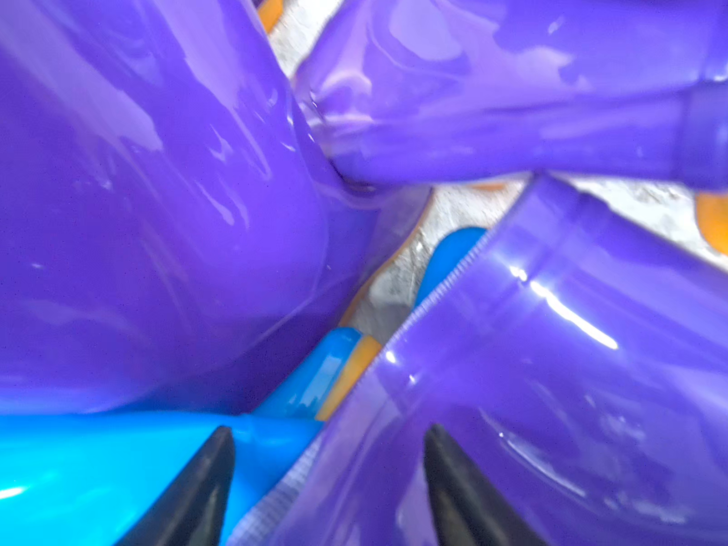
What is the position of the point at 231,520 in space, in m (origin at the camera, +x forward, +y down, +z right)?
(0.080, 0.063, -0.037)

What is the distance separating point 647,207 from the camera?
263 mm

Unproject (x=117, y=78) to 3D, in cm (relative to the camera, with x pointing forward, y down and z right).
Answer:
(6.9, -4.5, -6.1)

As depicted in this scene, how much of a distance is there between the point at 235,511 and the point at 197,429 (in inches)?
0.95

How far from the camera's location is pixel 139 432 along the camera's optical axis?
0.265ft

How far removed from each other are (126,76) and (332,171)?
88 mm

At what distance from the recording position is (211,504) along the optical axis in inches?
2.71

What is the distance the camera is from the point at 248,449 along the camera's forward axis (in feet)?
0.30

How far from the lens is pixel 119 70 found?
0.225 feet

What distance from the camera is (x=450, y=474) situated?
68 millimetres

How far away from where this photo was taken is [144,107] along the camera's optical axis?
75 mm

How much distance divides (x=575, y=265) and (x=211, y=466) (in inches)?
4.04

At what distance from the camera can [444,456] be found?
0.07 meters

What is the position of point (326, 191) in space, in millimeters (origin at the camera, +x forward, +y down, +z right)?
(143, -36, -19)

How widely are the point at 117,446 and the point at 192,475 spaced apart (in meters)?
0.03

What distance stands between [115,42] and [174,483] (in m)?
0.10

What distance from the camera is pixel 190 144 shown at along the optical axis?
0.289 feet
